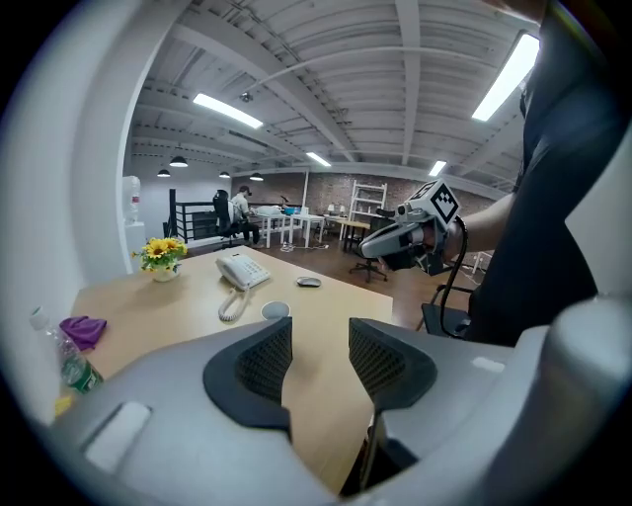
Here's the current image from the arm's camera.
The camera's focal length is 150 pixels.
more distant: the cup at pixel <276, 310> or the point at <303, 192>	the point at <303, 192>
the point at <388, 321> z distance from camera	46 cm
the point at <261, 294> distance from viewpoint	54 cm
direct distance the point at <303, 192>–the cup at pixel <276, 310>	573 cm
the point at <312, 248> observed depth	379 cm
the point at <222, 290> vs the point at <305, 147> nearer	the point at <222, 290>
